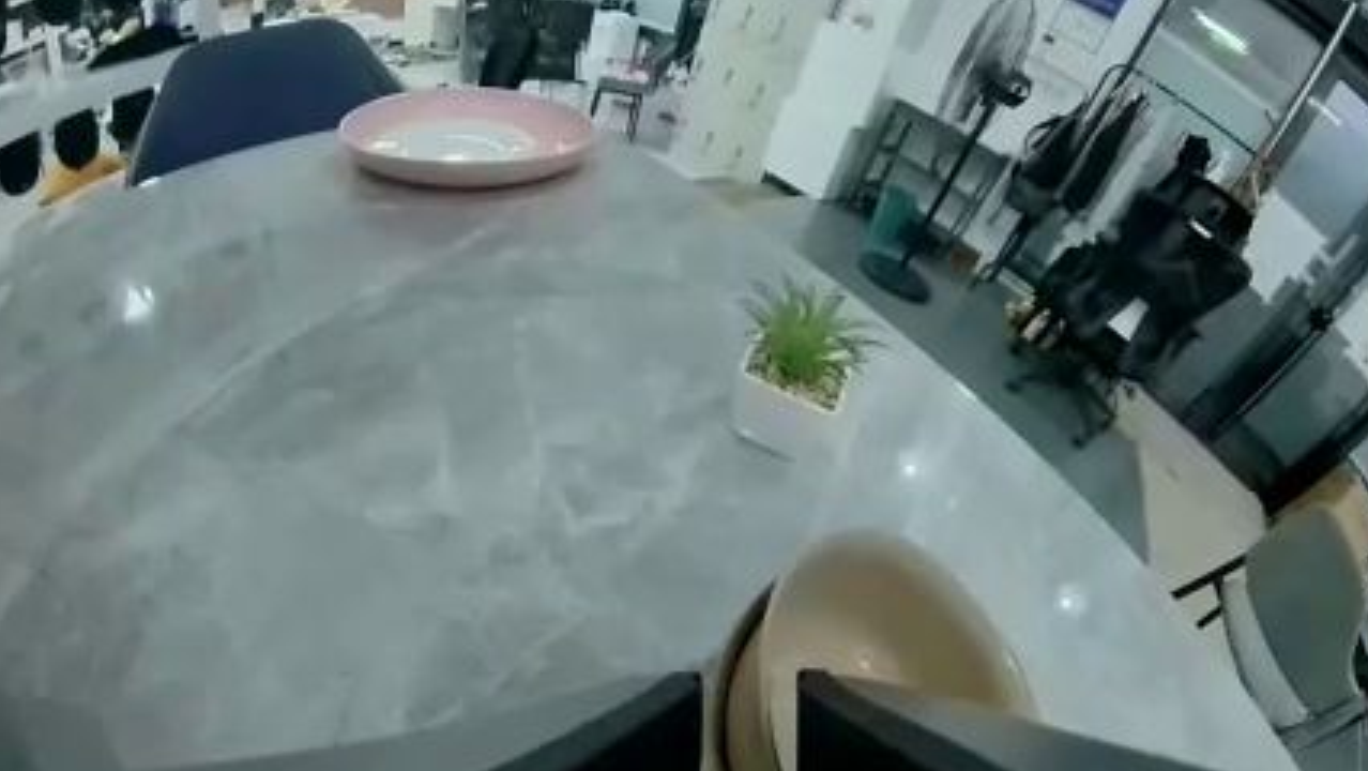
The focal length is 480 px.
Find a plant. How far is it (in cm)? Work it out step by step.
Pixel: (804, 345)
Edge pixels: (771, 384), (833, 290)
Apparent size = √((833 - 771)² + (384 - 290)²) = 113 px
Physical size ≈ 5.5 cm
Depth = focal length × physical size / apparent size = 480 × 5.5 / 113 = 23.4 cm
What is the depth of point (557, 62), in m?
2.88
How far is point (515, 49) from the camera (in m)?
1.15
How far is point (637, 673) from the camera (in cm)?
17.0
